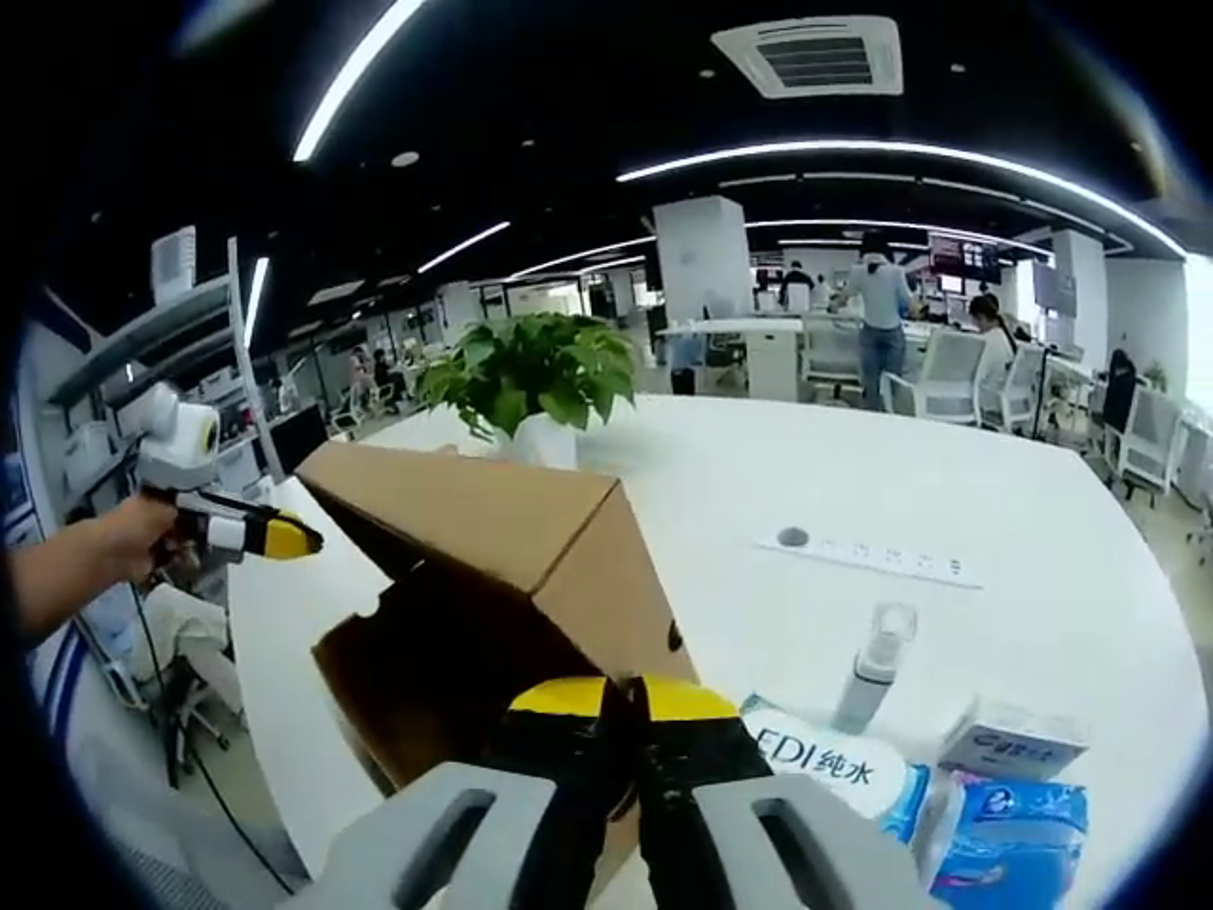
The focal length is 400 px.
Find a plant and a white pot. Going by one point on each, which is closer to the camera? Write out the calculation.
Plant: at (554, 364), depth ≈ 62.0 cm
White pot: at (544, 444), depth ≈ 68.5 cm
Comparison: 62.0 < 68.5
Closer to the camera: plant
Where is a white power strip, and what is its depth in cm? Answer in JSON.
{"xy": [793, 541], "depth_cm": 45.2}
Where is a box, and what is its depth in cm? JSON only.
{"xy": [457, 634], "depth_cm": 33.2}
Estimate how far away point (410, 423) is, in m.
1.47
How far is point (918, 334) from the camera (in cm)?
220.1
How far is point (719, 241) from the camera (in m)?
4.49
